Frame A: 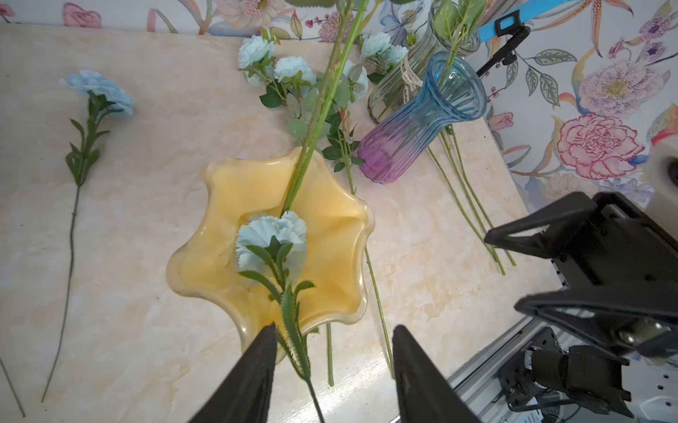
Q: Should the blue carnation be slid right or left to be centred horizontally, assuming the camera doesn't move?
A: Right
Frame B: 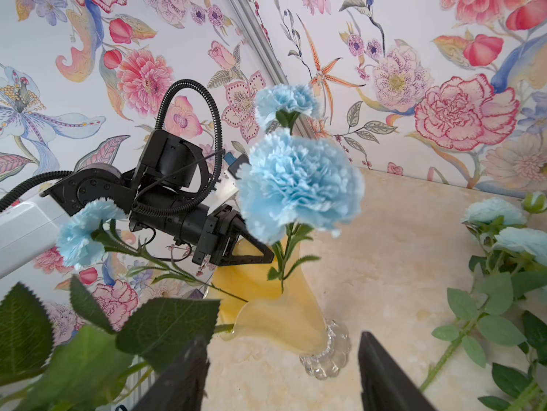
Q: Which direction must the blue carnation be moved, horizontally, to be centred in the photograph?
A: Right
